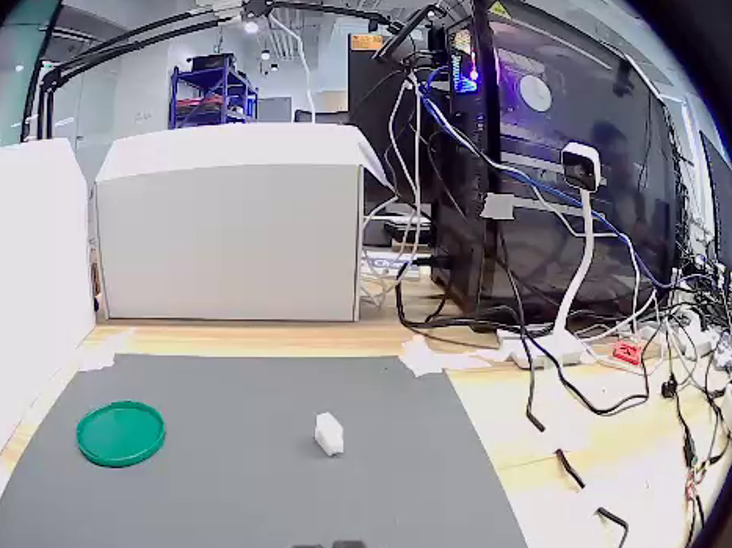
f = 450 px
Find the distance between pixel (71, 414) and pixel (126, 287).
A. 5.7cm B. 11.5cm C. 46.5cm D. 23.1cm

D

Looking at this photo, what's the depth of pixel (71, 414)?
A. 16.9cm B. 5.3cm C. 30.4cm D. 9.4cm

C

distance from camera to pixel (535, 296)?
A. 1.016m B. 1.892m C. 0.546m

C

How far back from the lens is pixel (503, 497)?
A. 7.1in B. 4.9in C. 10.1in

C

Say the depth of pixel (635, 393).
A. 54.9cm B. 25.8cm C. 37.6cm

C

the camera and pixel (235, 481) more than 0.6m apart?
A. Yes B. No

B

